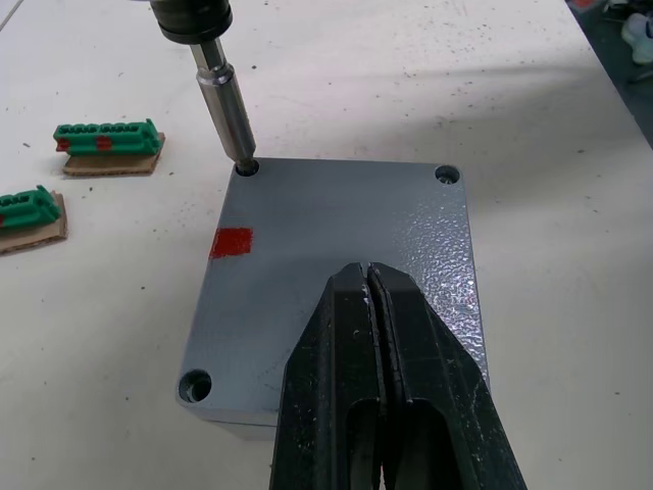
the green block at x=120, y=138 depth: 19.3 cm
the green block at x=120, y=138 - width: 1.4 cm
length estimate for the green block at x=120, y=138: 4.9 cm
